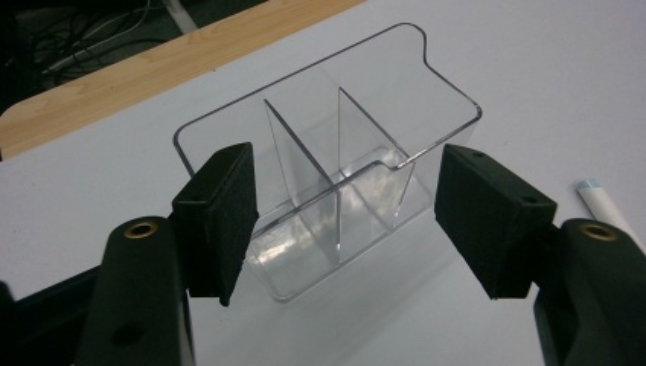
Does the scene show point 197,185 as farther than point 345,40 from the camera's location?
No

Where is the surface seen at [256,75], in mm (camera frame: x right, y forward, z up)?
(-61, 305, 100)

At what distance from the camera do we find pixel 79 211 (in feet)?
0.780

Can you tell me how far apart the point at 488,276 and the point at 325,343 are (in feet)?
0.420

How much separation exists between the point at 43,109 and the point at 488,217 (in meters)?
0.402

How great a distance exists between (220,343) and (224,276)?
0.433 ft

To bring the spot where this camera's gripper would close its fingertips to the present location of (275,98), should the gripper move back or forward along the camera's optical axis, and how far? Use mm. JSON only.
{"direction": "forward", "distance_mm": 43}

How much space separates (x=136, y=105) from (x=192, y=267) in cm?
26.8

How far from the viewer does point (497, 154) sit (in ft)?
0.804

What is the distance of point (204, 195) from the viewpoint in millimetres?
76

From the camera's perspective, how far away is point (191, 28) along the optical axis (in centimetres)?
142.9

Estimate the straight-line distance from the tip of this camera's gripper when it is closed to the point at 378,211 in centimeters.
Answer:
6.4

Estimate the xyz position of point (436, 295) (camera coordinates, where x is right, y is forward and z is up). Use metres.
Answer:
(0.067, 0.196, -0.066)

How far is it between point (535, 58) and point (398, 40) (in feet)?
0.676

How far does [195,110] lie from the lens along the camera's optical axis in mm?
286

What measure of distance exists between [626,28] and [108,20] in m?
1.884

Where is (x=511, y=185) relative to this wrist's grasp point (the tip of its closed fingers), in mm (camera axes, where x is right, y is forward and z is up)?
(36, -31, 1)

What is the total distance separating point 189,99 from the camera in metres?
0.293

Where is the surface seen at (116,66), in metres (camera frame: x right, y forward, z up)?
(-0.219, 0.348, 0.124)

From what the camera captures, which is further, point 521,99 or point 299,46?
point 299,46

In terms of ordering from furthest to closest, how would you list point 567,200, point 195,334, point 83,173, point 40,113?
point 40,113 → point 83,173 → point 567,200 → point 195,334

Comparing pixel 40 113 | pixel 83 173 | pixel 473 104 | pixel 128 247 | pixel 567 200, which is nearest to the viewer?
pixel 128 247

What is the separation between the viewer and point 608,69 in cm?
28.5

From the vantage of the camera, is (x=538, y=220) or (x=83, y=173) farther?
(x=83, y=173)

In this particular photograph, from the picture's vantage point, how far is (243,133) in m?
0.158

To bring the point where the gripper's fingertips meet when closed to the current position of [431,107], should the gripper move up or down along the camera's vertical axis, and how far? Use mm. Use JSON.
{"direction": "up", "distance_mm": 43}

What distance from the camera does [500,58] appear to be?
29.9cm
